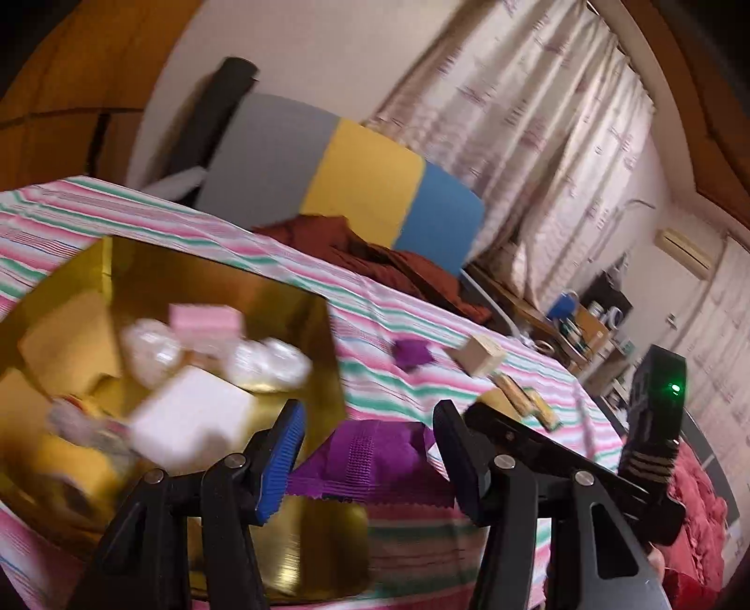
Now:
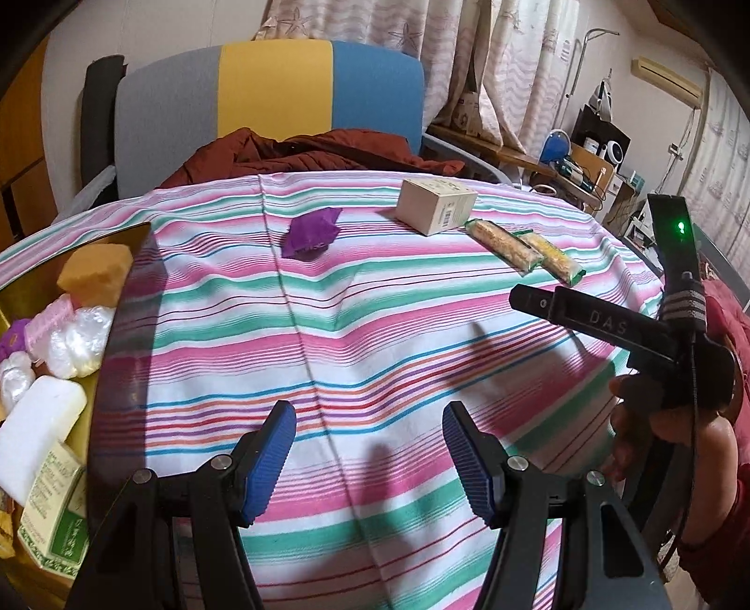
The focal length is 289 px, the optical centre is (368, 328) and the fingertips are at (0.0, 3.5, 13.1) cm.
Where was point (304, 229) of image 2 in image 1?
[411, 350]
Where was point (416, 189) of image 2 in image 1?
[478, 345]
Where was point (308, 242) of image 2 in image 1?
[411, 361]
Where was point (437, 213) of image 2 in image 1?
[482, 364]
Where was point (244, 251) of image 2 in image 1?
[370, 348]
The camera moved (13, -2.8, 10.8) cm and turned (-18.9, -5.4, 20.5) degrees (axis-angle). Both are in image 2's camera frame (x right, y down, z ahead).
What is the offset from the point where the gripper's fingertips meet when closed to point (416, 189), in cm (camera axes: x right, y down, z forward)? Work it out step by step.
Same point in image 1: (478, 345)
Lens distortion: small
Corrected for the turn = (478, 345) rotated by (18.9, 5.4, -20.5) degrees = (499, 198)
Disparity in x = 499 − 416 = 83 px
Pixels from centre = 499 − 368 = 131 px
Depth = (focal length × move right − pixels from centre × move ahead) ÷ disparity = (289 × 13 − 131 × 10.8) ÷ 83 = (3757 − 1414.8) ÷ 83 = 2342.2 ÷ 83 = 28.2 cm
Right of the camera ≈ 5.2 cm
Down from the camera ≈ -14.8 cm
From the fingertips = (right, down, depth) − fingertips = (5.2, -14.8, 28.2) − (0.0, 3.5, 13.1) = (5.2, -18.3, 15.1) cm
Would closing now pinch that exact spot? no
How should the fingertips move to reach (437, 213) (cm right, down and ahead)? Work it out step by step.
Same point in image 1: (482, 364)
Lens distortion: too large to triangulate
Depth ≈ 28.1 cm
Right of the camera ≈ 7.2 cm
Down from the camera ≈ -12.0 cm
From the fingertips = (right, down, depth) − fingertips = (7.2, -12.0, 28.1) − (0.0, 3.5, 13.1) = (7.2, -15.5, 15.0) cm
Would closing now pinch that exact spot? no
